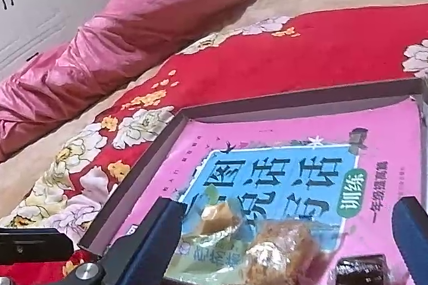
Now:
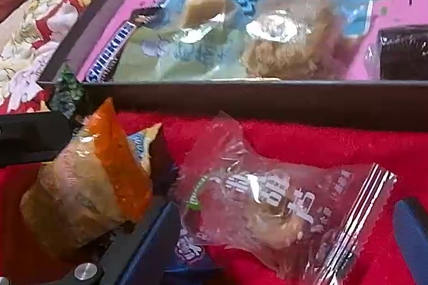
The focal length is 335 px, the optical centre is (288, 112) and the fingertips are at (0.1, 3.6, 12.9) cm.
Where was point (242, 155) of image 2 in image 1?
out of view
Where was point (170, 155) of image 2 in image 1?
out of view
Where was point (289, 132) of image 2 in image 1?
out of view
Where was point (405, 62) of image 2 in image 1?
out of view
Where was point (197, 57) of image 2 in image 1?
[210, 259]
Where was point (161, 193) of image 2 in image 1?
out of view
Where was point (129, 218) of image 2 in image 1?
out of view
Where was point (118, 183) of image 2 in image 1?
out of view
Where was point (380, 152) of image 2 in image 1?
out of view
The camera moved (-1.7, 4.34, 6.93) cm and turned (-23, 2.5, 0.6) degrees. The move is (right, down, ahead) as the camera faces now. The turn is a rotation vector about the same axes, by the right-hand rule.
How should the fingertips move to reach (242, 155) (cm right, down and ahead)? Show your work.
Same point in image 1: out of view, so can't triangulate
Estimated depth ≈ 12.3 cm
Right of the camera = (x - centre x) · depth / focal length = (242 - 288) · 12.3 / 335 = -1.7 cm
Down from the camera = (y - centre y) · depth / focal length = (155 - 112) · 12.3 / 335 = 1.6 cm
From the fingertips = (right, down, depth) - fingertips = (-1.7, 1.6, 12.3) - (0.1, 3.6, 12.9) = (-1.8, -2.0, -0.6) cm
Would closing now pinch that exact spot? no
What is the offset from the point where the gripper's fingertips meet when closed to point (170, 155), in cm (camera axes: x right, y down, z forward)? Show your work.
Same point in image 1: out of view, so can't triangulate
Estimated depth ≈ 15.3 cm
Right of the camera ≈ -5.7 cm
Down from the camera ≈ 2.1 cm
From the fingertips = (right, down, depth) - fingertips = (-5.7, 2.1, 15.3) - (0.1, 3.6, 12.9) = (-5.8, -1.5, 2.4) cm
Would closing now pinch that exact spot? no
